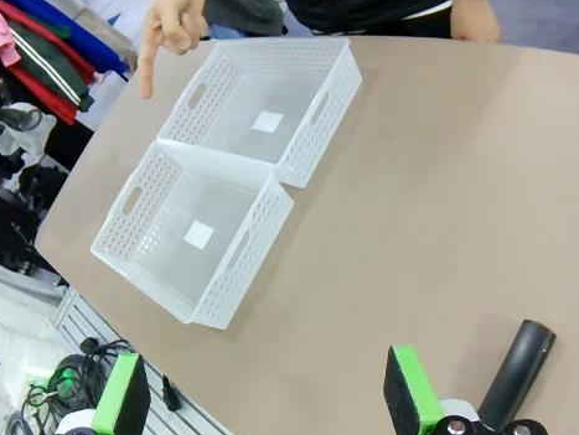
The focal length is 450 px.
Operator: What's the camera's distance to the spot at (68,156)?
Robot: 82.1in
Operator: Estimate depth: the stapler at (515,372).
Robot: 12.9in
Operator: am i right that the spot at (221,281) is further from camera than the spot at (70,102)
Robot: Nope
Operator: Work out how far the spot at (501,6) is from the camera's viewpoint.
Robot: 67.6in
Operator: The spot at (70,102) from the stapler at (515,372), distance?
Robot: 78.5in
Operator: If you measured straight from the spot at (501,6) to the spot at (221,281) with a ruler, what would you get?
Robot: 74.0in
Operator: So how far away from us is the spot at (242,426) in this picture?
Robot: 19.1in
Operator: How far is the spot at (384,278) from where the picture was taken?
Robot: 19.1in
